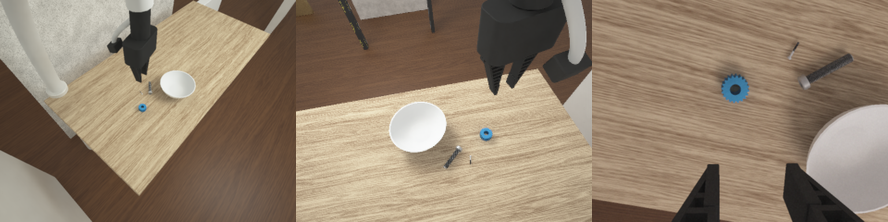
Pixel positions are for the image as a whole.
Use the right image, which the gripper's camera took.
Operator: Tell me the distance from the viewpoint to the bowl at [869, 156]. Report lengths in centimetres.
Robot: 35.0
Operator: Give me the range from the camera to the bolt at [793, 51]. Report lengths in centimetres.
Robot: 29.0
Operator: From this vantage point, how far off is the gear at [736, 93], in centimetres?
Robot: 29.3
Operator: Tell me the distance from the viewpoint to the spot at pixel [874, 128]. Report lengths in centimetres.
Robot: 33.5
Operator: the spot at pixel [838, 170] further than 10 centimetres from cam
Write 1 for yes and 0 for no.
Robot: 1
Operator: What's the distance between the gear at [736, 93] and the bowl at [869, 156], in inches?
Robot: 8.5
